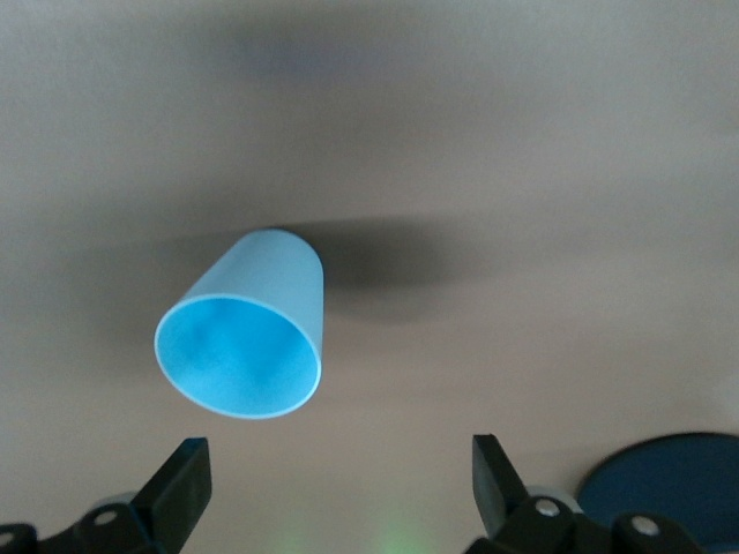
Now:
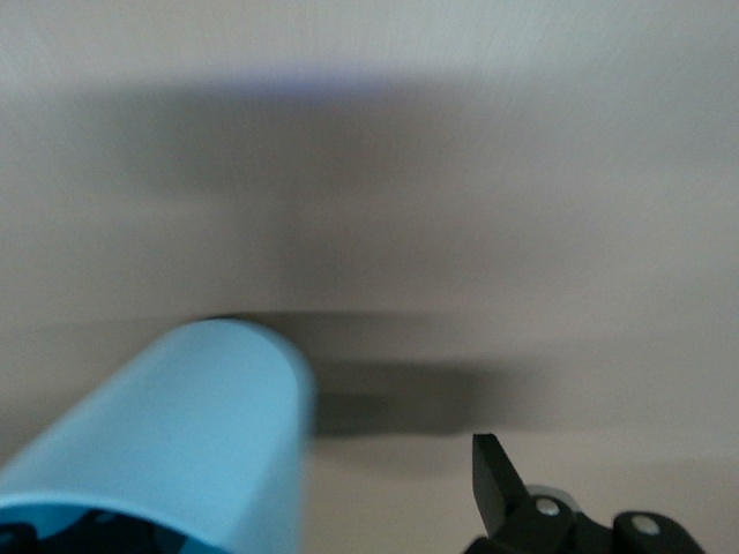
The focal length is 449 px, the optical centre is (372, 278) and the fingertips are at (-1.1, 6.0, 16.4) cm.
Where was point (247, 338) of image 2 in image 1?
[290, 239]
